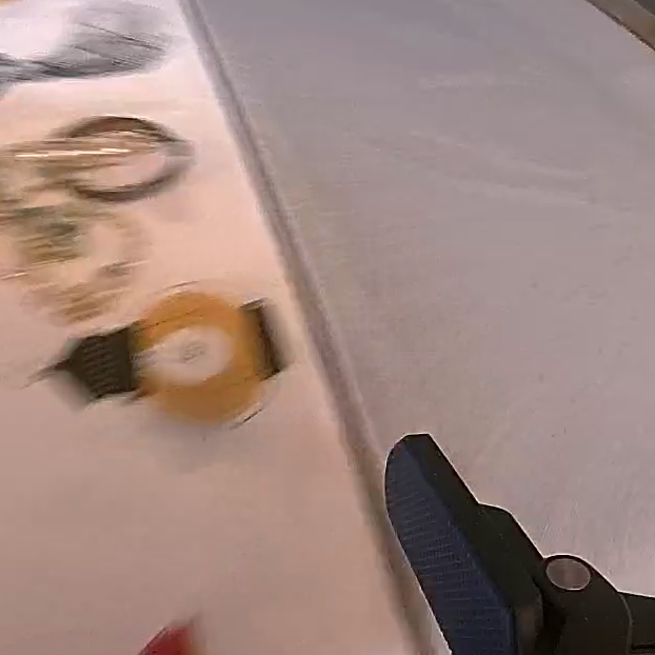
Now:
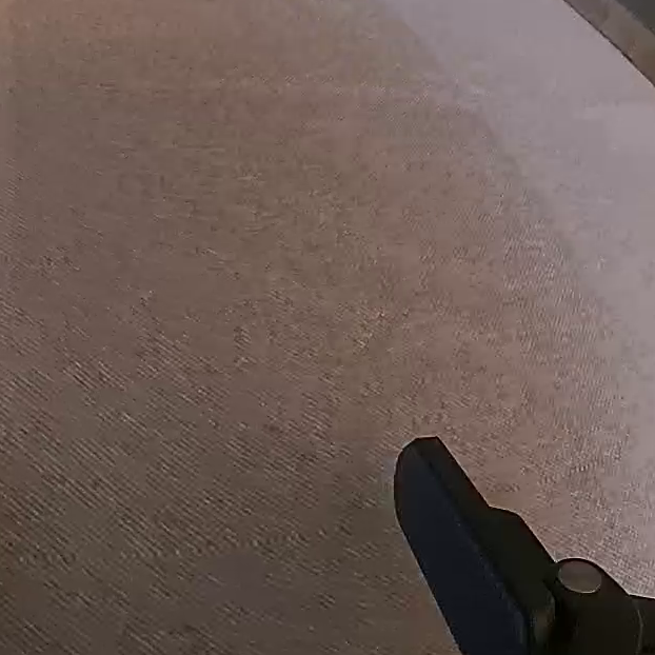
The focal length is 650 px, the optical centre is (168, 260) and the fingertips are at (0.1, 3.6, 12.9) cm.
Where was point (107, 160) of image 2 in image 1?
[338, 134]
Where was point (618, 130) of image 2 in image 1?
[629, 83]
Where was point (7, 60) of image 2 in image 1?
[252, 79]
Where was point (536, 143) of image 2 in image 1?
[576, 98]
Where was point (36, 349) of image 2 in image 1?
[344, 224]
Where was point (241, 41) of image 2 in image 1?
[386, 56]
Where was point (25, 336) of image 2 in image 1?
[339, 224]
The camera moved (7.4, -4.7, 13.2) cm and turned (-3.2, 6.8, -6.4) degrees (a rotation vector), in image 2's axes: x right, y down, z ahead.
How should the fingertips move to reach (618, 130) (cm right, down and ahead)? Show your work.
Match in image 1: (629, 83)
Lens distortion: too large to triangulate
Depth by eye ≈ 24.3 cm
Right of the camera ≈ 20.8 cm
Down from the camera ≈ -6.0 cm
Offset = (right, down, depth) - fingertips = (20.8, -6.0, 24.3) - (0.1, 3.6, 12.9) = (20.7, -9.6, 11.4) cm
If I closed now, would that point be between the fingertips? no
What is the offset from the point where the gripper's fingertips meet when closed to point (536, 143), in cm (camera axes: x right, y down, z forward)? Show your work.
Match in image 1: (576, 98)
Lens distortion: too large to triangulate
Depth by eye ≈ 22.6 cm
Right of the camera ≈ 14.6 cm
Down from the camera ≈ -4.7 cm
Offset = (right, down, depth) - fingertips = (14.6, -4.7, 22.6) - (0.1, 3.6, 12.9) = (14.5, -8.3, 9.7) cm
If I closed now, would that point be between the fingertips? no
